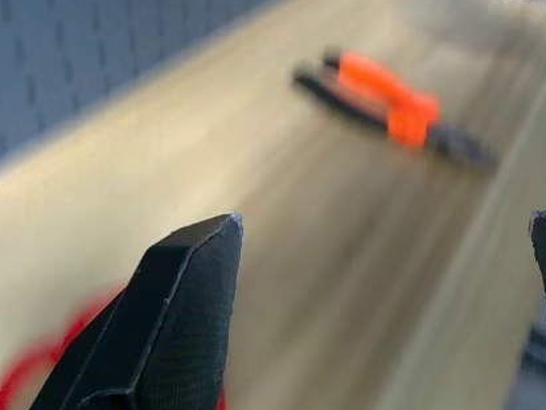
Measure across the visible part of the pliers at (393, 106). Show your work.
Actual size ≈ 14.9 cm
Endpoints: (320, 67), (495, 161)
Size in the image = √((495 − 320)² + (161 − 67)²) = 199 px
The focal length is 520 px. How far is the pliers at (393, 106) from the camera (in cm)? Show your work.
Distance from the camera = focal length × actual size / size in the image = 520 × 14.9 / 199 = 38.9 cm
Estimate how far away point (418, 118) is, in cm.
36.4
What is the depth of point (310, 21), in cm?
44.3
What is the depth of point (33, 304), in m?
0.24
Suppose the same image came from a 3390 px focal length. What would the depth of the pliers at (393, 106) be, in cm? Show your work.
Distance from the camera = focal length × actual size / size in the image = 3390 × 14.9 / 199 = 253.8 cm
